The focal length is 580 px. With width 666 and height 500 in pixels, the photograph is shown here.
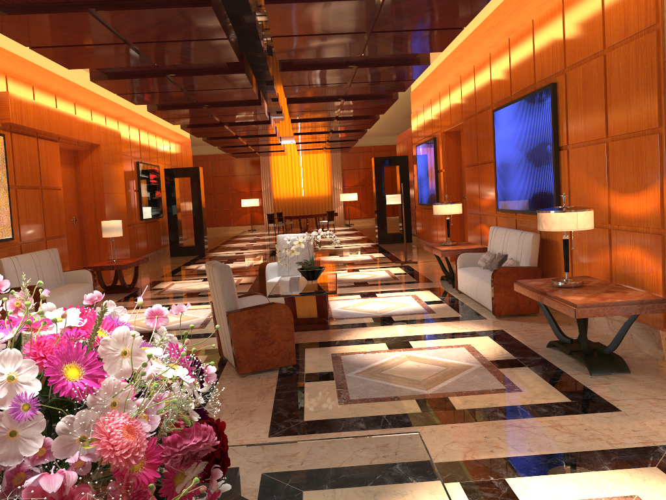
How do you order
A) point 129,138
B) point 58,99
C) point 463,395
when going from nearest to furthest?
point 463,395, point 58,99, point 129,138

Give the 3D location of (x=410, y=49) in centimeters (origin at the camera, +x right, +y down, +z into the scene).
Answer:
(98, -224, 731)

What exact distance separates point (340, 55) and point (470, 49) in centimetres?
302

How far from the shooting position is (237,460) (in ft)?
5.56

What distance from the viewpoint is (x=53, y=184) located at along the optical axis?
371 inches

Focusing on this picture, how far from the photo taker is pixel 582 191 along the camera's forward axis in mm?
5826

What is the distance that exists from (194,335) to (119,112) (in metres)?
8.28

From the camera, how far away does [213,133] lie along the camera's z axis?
15061 millimetres

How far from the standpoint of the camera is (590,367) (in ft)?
14.7

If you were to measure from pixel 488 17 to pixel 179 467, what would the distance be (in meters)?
8.62

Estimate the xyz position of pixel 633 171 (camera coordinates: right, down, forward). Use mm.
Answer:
(2556, -470, 4896)

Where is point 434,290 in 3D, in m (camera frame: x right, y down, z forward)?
(1.50, 0.95, 8.56)

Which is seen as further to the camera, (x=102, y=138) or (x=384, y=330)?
(x=102, y=138)

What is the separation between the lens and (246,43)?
989cm

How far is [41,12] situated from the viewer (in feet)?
17.1

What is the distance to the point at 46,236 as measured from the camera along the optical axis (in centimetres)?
907

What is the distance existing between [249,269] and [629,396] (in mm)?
9204

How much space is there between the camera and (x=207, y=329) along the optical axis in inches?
269

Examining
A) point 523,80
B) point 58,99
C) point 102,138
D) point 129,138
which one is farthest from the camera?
point 129,138

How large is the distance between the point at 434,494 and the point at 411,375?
3314 mm

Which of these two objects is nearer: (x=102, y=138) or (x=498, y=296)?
(x=498, y=296)

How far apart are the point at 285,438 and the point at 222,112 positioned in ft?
29.5
